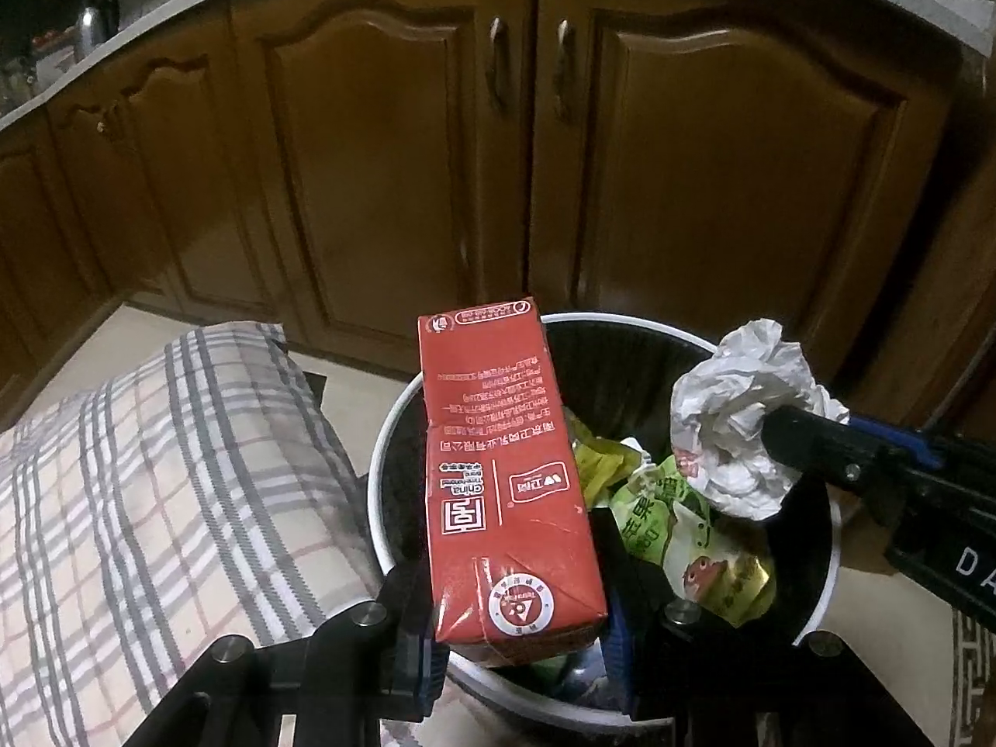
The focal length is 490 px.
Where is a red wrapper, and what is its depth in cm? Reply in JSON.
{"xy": [516, 575], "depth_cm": 8.1}
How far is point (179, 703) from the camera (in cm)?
4.9
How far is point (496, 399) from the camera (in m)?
0.108
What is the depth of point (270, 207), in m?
0.620
